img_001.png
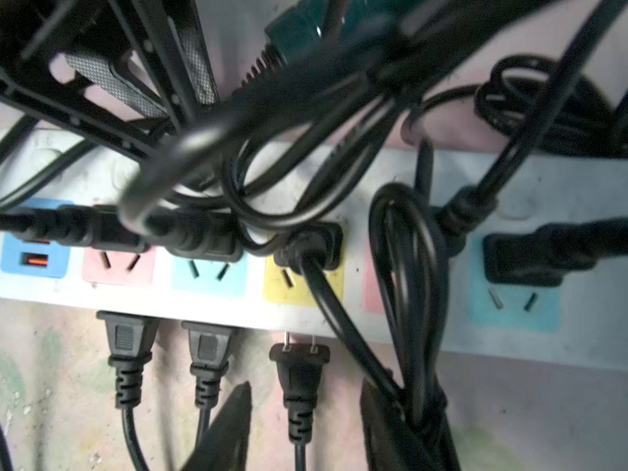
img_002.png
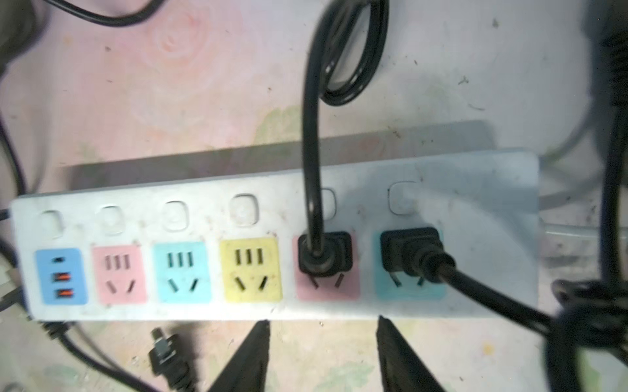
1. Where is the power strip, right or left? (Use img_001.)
right
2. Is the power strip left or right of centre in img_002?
left
